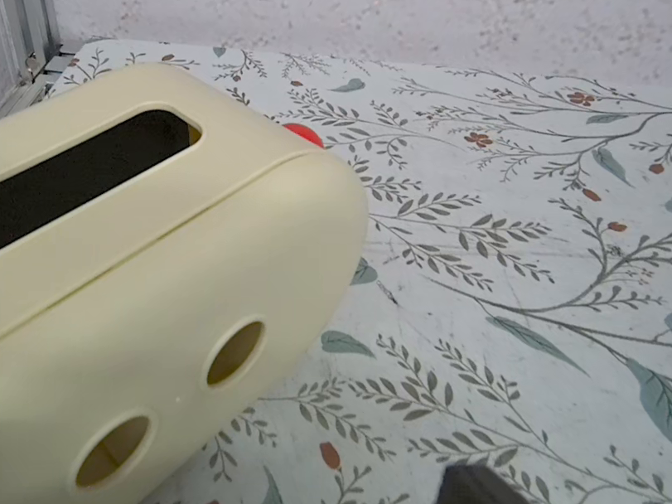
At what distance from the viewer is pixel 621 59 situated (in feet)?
1.495

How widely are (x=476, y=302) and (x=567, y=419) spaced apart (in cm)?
5.6

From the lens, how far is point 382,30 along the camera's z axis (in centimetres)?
43.7

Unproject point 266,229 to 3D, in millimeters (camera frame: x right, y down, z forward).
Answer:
(-22, -6, 163)

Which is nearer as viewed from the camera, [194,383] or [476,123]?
[194,383]

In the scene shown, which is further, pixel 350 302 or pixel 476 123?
pixel 476 123

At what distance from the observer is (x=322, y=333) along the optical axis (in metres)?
0.255

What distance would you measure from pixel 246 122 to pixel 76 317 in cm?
9.0

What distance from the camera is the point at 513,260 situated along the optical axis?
30.2 centimetres

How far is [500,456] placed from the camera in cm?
23.4

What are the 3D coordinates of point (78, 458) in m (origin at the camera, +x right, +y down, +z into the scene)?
(-0.068, 0.051, 0.140)

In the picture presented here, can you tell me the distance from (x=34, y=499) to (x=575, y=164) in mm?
328

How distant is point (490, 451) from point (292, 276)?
104 mm

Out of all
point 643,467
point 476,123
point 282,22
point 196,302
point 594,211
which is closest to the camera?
point 196,302

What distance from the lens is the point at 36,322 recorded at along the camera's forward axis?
4.70 inches

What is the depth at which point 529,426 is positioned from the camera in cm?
24.3

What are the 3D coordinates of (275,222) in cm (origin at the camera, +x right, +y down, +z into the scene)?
(-1.9, -0.8, 16.5)

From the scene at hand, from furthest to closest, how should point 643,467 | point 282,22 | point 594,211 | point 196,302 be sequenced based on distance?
1. point 282,22
2. point 594,211
3. point 643,467
4. point 196,302

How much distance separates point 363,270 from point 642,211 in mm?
161

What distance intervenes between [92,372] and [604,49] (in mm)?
440

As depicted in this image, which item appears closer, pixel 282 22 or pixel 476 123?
pixel 476 123

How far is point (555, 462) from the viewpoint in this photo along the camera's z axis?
0.236m

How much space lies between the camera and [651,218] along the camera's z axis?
13.32 inches
